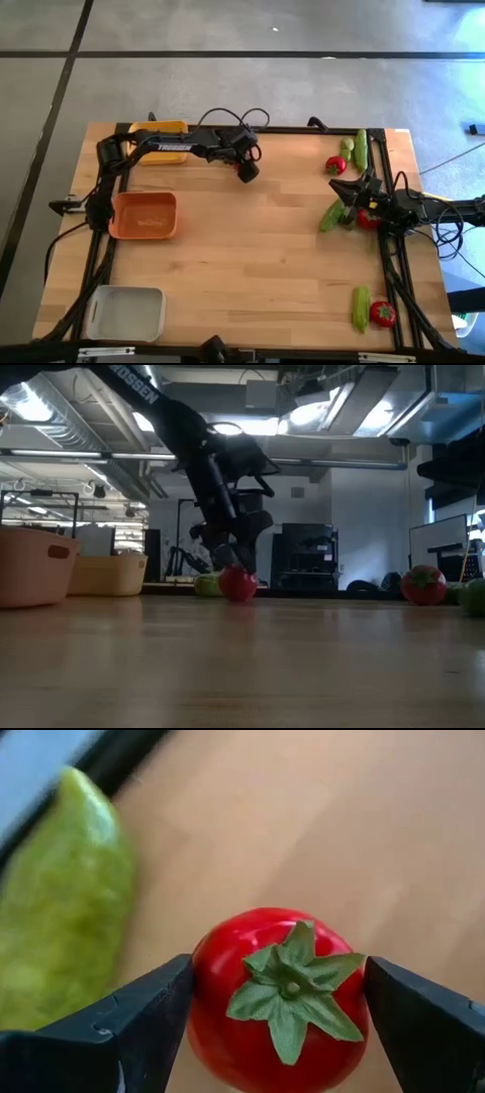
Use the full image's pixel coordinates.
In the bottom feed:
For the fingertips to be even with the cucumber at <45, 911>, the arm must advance 0.033 m.
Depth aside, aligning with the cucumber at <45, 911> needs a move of 0.097 m left and 0.009 m up.
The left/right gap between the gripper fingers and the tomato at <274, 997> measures 0.003 m left.
